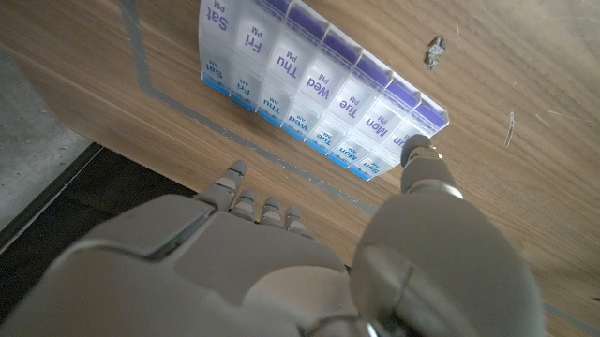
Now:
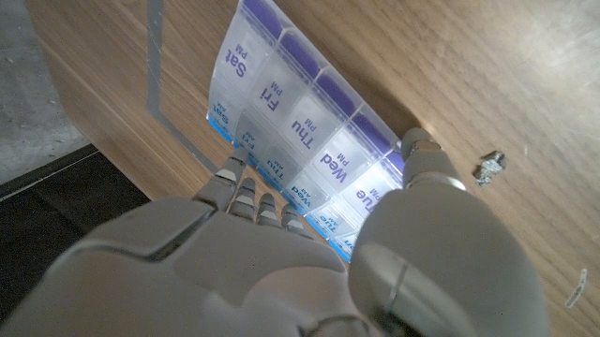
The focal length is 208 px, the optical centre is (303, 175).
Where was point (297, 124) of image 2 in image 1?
[281, 58]
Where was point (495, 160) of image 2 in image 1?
[437, 44]
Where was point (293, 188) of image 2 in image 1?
[290, 118]
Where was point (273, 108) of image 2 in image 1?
[258, 50]
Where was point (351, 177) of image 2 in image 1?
[333, 92]
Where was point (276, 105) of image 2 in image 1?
[259, 47]
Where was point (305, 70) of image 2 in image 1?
[276, 8]
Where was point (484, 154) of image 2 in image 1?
[429, 42]
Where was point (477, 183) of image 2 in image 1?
[429, 68]
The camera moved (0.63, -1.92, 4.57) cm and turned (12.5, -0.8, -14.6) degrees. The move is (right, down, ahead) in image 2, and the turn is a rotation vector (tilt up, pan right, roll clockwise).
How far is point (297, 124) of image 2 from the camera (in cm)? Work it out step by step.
Same point in image 1: (281, 58)
Lens distortion: small, but non-square pixels can throw off triangulation
Depth ≈ 14.3 cm
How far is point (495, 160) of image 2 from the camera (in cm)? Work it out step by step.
Same point in image 1: (437, 44)
Lens distortion: small, but non-square pixels can throw off triangulation
Depth ≈ 12.0 cm
